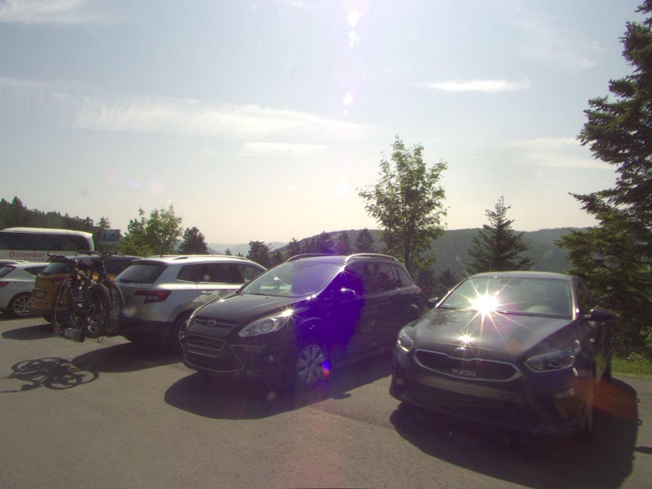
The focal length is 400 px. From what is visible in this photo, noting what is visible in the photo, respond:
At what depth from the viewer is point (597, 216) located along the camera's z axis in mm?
10560

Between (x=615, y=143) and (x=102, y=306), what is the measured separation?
1100 centimetres

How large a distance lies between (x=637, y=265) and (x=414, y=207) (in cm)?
488

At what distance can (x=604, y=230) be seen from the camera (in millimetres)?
9575

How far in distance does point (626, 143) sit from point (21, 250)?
3083 cm

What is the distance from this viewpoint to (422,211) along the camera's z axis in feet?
31.3

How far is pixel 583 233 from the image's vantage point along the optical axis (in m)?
10.4

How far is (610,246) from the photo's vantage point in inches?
336

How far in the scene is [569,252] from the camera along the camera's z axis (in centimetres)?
1002

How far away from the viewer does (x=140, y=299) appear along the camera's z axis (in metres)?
6.14

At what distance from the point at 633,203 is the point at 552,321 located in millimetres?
6581

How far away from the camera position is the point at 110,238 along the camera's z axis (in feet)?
113

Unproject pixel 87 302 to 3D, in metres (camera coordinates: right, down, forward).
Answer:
(-3.46, 0.80, 5.83)

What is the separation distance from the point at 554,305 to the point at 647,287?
21.7 ft

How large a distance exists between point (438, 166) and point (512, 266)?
12.1 m

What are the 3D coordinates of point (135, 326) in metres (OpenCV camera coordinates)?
(-2.88, 1.19, 6.06)

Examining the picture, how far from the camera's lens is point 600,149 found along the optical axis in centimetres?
953

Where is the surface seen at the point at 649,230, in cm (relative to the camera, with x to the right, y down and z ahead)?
(679, -29, 832)

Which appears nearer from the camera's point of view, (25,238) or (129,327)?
(129,327)

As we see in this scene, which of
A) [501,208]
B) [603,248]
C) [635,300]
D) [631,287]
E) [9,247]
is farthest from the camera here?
[9,247]

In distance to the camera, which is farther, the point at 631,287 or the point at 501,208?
the point at 501,208

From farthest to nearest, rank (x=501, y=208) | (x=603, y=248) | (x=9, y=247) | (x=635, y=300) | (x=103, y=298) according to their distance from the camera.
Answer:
(x=9, y=247) > (x=501, y=208) > (x=635, y=300) > (x=603, y=248) > (x=103, y=298)

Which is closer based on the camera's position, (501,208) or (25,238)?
(501,208)
